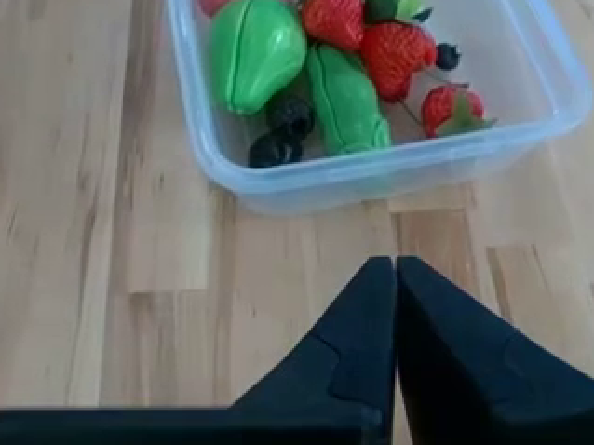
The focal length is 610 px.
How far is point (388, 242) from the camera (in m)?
0.292
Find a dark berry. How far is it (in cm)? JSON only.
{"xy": [287, 110], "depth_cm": 30.7}
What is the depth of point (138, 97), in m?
0.321
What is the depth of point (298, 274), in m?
0.281
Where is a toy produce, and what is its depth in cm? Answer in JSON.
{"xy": [259, 38], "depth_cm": 29.2}
